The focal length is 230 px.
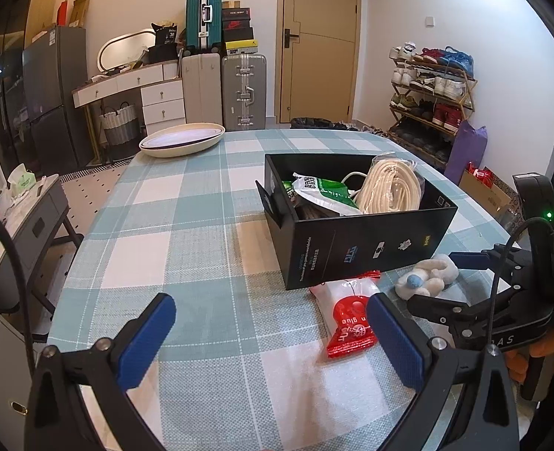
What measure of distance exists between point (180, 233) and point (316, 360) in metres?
0.191

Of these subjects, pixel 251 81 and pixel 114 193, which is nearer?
pixel 114 193

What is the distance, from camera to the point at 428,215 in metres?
0.171

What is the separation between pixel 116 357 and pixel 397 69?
1.976 meters

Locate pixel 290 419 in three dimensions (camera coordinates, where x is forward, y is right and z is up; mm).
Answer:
(106, 9, -123)

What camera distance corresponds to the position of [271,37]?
5.440 feet

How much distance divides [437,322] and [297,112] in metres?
2.494

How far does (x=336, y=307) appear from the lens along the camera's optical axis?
0.153 m

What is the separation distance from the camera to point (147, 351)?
72 millimetres

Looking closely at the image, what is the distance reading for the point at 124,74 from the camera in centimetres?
116.1

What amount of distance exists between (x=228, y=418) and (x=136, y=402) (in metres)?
0.068

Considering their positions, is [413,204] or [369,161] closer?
[413,204]

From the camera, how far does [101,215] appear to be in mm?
260

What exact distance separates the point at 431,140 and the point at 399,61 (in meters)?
0.679

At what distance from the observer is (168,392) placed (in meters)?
0.112

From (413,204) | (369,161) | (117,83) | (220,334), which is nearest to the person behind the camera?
(220,334)

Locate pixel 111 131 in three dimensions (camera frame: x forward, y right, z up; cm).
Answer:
(139.5, -135.0, 78.0)

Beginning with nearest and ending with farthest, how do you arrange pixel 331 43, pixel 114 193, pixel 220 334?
pixel 220 334, pixel 114 193, pixel 331 43

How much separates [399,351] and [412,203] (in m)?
0.161

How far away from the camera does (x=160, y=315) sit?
0.088 metres

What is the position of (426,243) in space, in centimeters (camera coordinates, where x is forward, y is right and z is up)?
(19.8, 15.4, -1.8)

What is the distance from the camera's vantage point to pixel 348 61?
6.416ft
